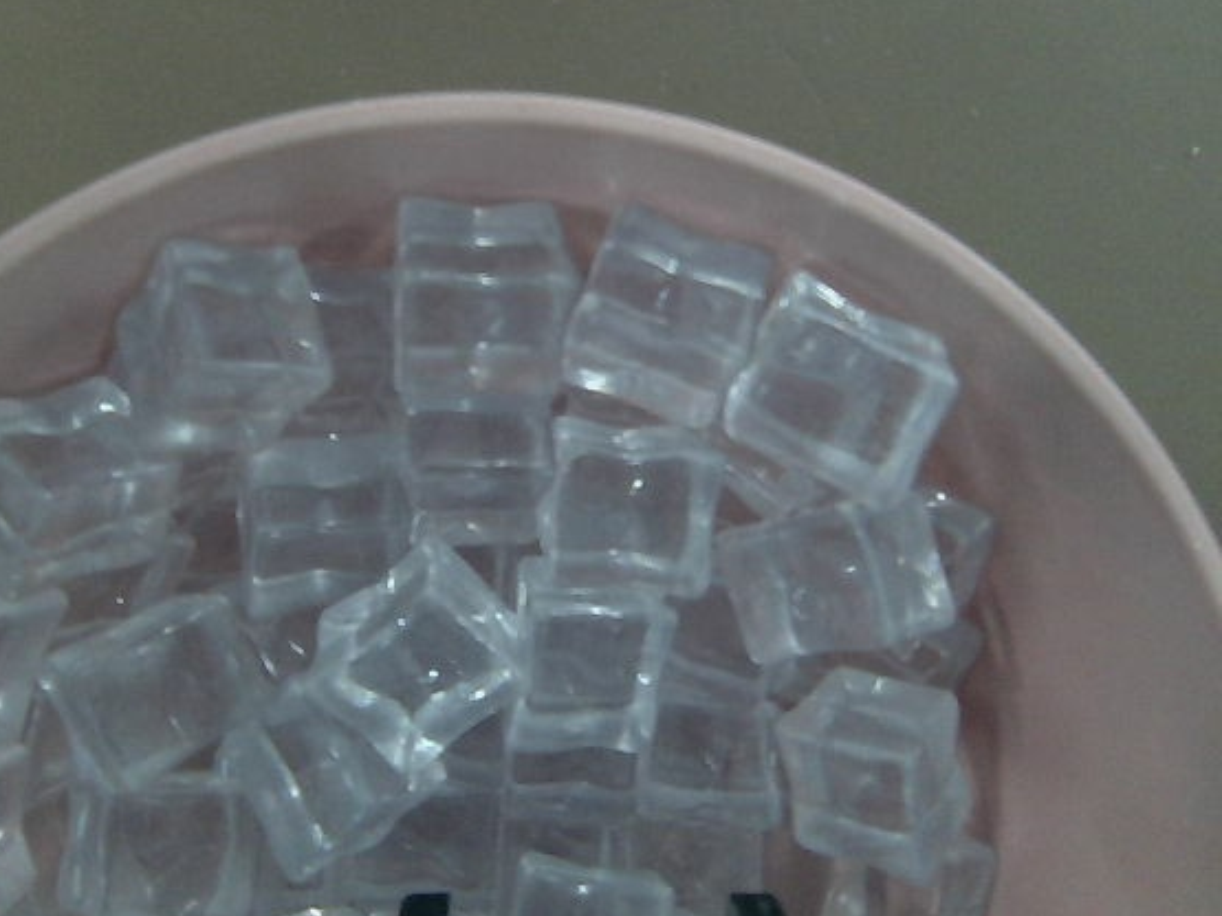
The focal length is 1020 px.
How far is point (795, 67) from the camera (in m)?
0.222
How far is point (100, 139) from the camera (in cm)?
21.1
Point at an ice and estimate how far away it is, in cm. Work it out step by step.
Pixel: (666, 311)
Opposite edges: (634, 404), (696, 234)
Size in the image = sqrt((696 - 634)^2 + (404 - 234)^2) = 181 px
Actual size ≈ 2.5 cm
Depth = focal length * actual size / size in the image = 1020 * 2.5 / 181 = 14.1 cm
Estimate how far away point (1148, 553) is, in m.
0.131
